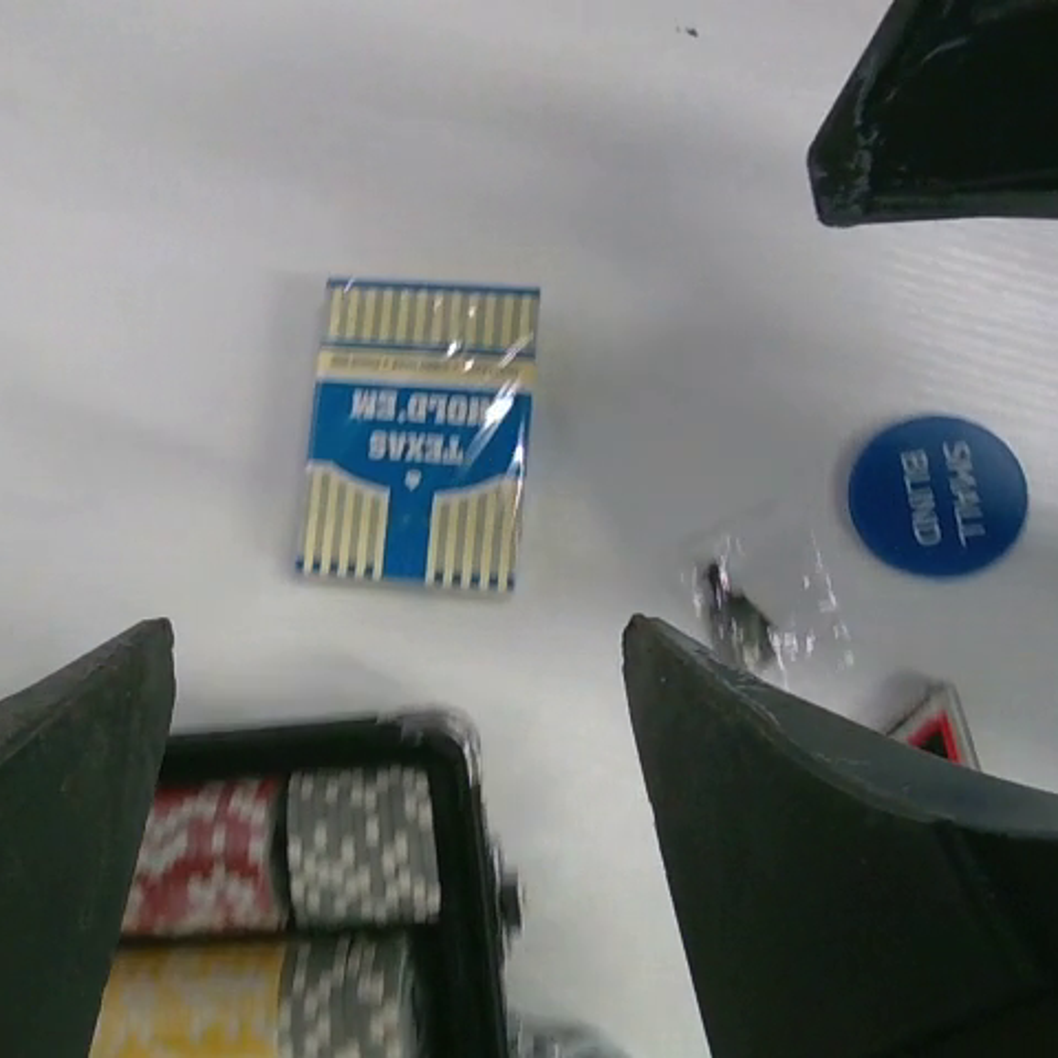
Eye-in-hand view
the blue button, width 4.8 cm.
What depth would a depth sensor at the camera report for the blue button? 24.9 cm.
